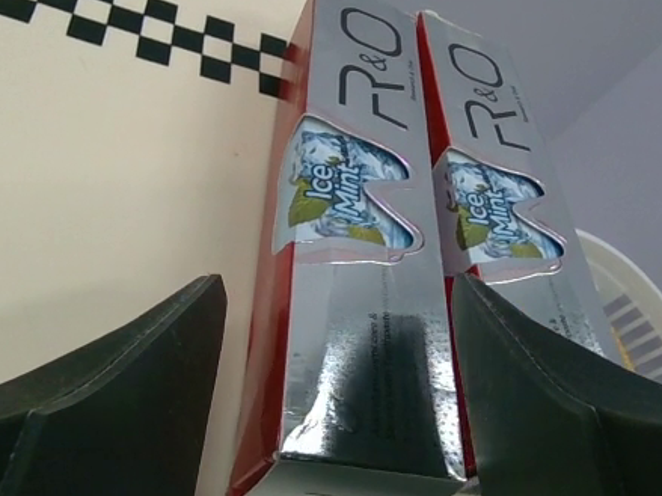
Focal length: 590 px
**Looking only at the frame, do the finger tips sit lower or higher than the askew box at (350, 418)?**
higher

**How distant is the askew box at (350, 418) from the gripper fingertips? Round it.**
3 cm

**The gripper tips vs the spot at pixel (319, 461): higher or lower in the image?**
higher

